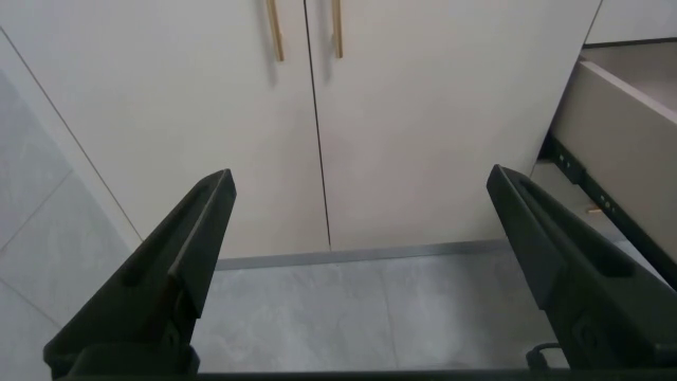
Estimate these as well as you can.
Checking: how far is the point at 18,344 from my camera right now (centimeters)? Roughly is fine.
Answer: approximately 49 centimeters
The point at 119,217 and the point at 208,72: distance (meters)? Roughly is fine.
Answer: approximately 0.36 meters
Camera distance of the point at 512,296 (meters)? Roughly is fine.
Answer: approximately 0.81 meters
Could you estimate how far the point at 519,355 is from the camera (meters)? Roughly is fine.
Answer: approximately 0.72 meters
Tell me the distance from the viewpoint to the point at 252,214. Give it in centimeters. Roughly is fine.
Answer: approximately 69 centimeters
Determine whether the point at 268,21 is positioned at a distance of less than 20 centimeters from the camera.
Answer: nope
